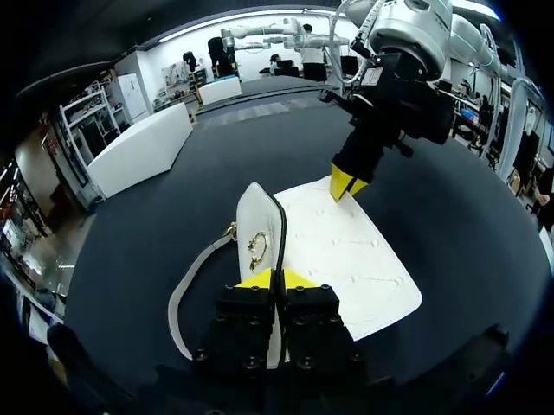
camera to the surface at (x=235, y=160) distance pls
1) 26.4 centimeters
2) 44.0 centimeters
2
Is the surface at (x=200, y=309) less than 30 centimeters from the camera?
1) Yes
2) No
1
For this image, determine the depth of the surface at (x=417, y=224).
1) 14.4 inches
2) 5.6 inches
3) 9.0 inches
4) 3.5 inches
3
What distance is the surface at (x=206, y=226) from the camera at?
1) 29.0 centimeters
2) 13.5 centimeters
1
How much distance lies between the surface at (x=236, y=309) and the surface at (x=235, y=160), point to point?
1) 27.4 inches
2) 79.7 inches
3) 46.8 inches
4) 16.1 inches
4
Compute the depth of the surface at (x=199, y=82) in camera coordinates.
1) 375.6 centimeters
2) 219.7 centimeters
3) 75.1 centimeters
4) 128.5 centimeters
1
